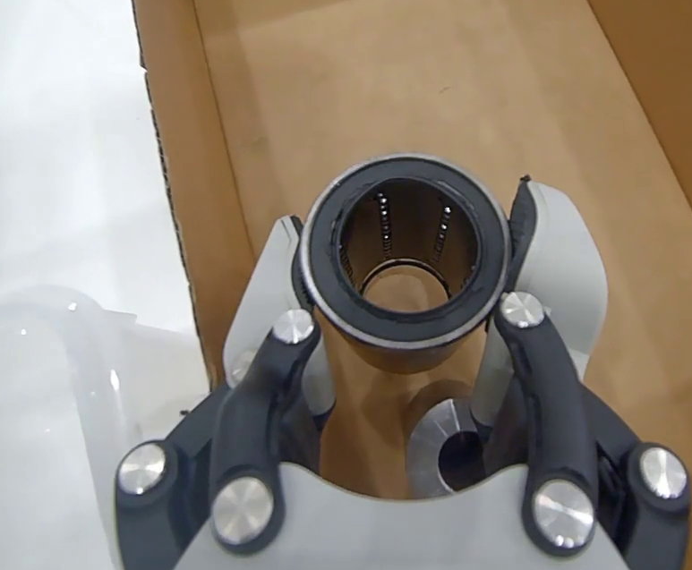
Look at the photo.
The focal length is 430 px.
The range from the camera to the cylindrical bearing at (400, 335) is 10.1 centimetres.
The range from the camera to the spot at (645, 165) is 17.6 centimetres.
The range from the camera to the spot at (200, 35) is 21.4 centimetres.
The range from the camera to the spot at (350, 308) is 10.4 centimetres.
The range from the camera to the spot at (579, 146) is 18.2 centimetres.
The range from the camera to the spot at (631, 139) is 17.8 centimetres.
